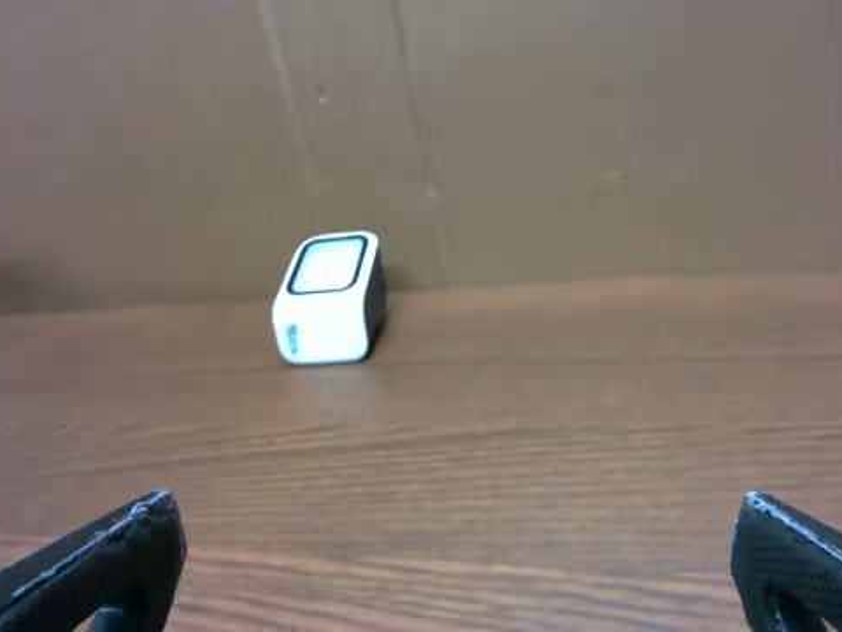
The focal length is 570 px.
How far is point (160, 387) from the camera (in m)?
0.551
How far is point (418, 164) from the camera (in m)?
0.607
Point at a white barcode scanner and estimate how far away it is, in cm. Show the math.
Position in the image: (328, 306)
Endpoints: (276, 298), (385, 298)
Size in the image = 385 − 276 = 109 px
Actual size ≈ 10.5 cm
Distance = focal length × actual size / size in the image = 570 × 10.5 / 109 = 54.9 cm
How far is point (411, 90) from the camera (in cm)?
57.6
